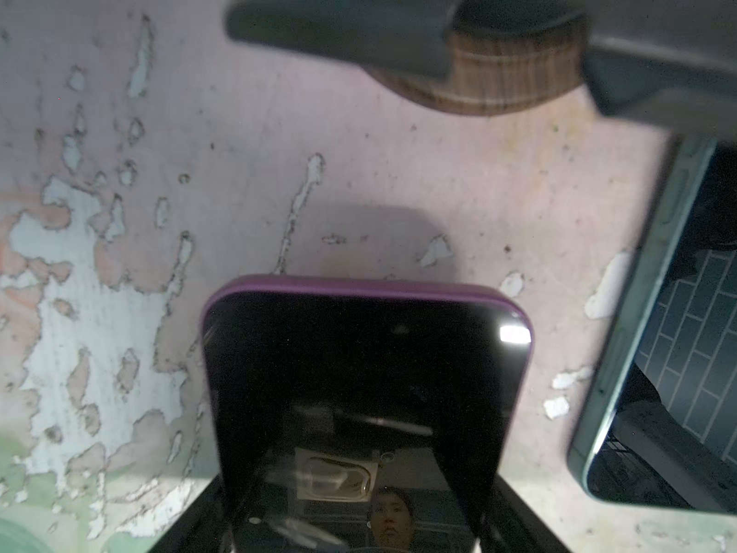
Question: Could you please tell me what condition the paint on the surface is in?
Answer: Worn and chipped

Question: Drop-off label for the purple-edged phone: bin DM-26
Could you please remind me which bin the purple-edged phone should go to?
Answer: The purple-edged phone should go to bin DM-26.

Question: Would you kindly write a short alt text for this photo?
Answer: A purple-edged phone with a reflective dark screen and a teal-edged phone are seen over a worn, pale painted surface.

Question: Report the depth value at the teal-edged phone at x=697, y=335. (in millimeters) No need to be exact. Answer in a sentence.
Answer: That's 87 mm.

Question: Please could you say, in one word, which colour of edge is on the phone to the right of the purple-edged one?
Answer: Teal

Question: The point at x=511, y=81 closer than 140 mm to the lens? (yes/no)
Answer: yes

